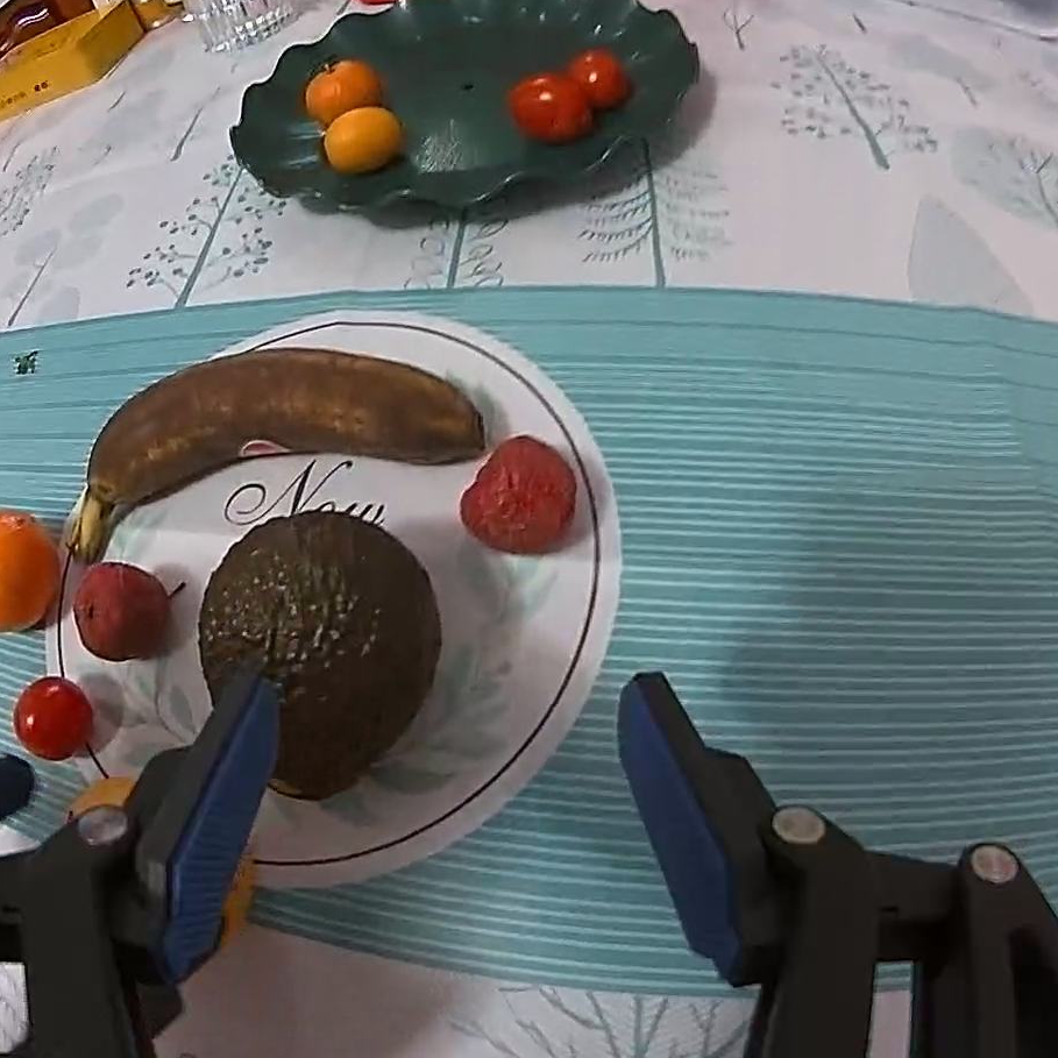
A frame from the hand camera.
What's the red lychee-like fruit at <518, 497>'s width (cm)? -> 3.0 centimetres
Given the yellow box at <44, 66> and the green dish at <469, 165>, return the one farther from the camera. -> the yellow box
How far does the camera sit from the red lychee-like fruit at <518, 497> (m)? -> 0.187 metres
